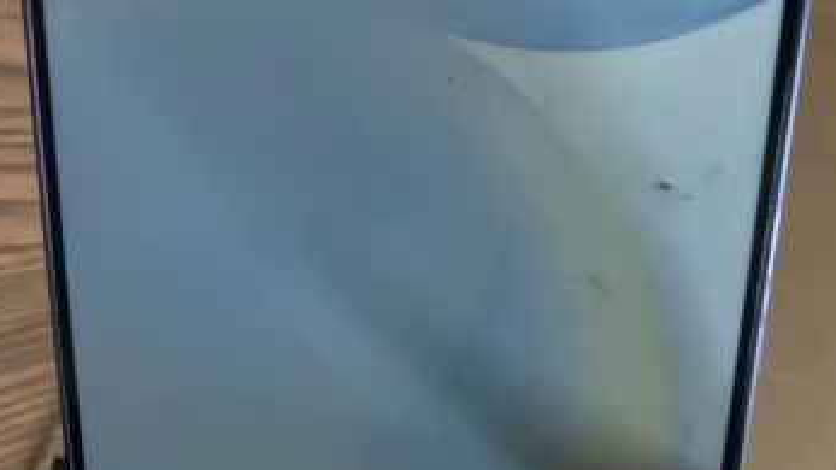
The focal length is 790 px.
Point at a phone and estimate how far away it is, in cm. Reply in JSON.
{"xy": [418, 27], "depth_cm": 7.7}
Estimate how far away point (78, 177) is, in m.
0.081
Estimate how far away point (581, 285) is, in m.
0.082
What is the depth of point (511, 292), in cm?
8.2
